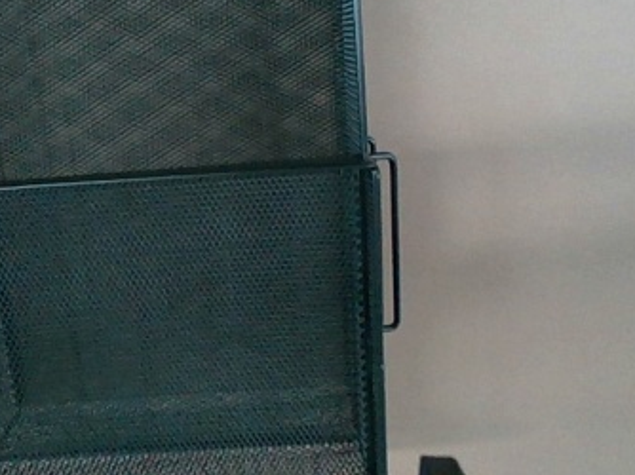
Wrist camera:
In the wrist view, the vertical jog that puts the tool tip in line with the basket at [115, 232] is 0.004 m up.
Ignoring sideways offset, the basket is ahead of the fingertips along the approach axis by 0.333 m.
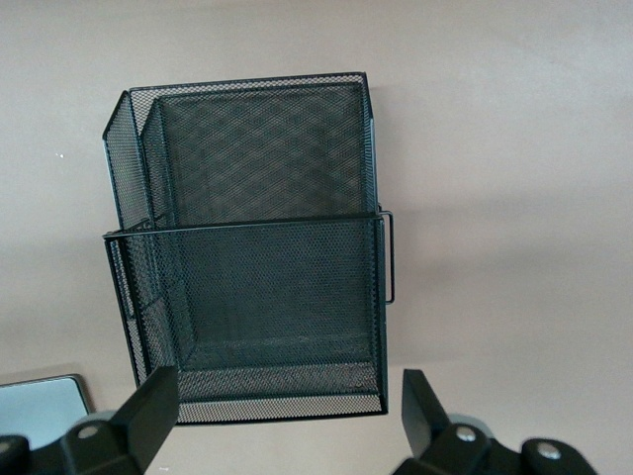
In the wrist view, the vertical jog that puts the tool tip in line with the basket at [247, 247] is 0.010 m up.
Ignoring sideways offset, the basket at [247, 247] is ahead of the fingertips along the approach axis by 0.331 m.
